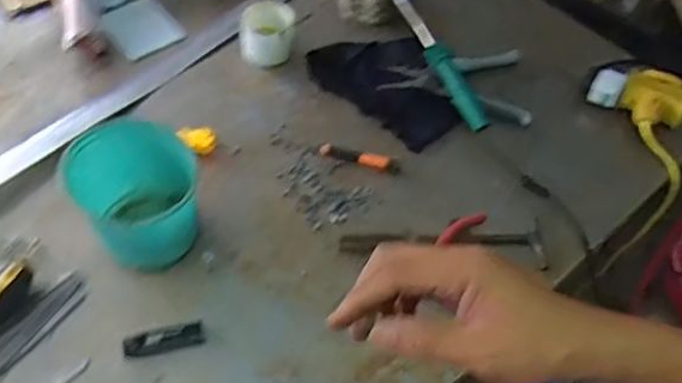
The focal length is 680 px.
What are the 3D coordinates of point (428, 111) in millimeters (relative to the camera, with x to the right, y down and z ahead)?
(110, -99, 861)

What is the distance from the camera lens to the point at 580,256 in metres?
0.752

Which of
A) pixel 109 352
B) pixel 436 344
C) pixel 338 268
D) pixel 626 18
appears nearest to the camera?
pixel 436 344

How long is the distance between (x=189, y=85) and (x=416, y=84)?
0.282m

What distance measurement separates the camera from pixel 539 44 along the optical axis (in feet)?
3.428

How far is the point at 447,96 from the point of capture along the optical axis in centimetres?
86.2

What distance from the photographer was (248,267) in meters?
0.728

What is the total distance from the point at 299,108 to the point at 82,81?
278 mm

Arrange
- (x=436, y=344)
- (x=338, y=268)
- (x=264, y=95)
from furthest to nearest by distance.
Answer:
(x=264, y=95)
(x=338, y=268)
(x=436, y=344)

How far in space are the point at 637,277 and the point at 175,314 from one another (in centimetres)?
124.4

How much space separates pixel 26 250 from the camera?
27.80 inches

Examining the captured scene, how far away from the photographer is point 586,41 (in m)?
0.975

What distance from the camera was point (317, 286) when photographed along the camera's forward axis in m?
0.724

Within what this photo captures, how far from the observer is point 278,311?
27.17 inches

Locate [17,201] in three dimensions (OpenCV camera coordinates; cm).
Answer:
(-34.6, 1.1, 73.6)

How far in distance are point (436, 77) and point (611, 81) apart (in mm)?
222

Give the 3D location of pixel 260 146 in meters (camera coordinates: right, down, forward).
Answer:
(-0.095, -0.053, 0.813)

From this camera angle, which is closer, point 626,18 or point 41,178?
point 41,178

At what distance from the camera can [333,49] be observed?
2.917 feet

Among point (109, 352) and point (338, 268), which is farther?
point (338, 268)

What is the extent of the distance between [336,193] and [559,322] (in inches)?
17.08

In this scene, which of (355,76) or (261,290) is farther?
(355,76)

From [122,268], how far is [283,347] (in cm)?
19.3
